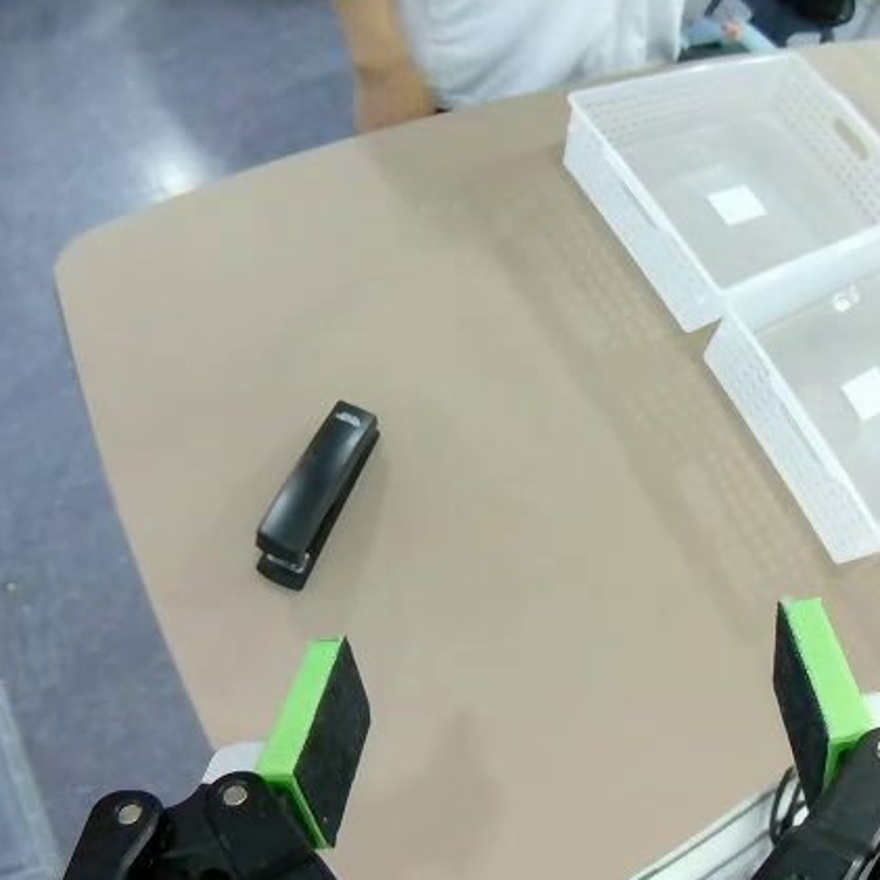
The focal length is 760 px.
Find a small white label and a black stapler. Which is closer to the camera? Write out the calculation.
Small white label: at (734, 205), depth ≈ 65.1 cm
Black stapler: at (308, 504), depth ≈ 43.0 cm
Depths: 43.0 < 65.1
Closer to the camera: black stapler
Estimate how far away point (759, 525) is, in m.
0.529
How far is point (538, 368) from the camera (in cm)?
55.2
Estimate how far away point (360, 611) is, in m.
0.463
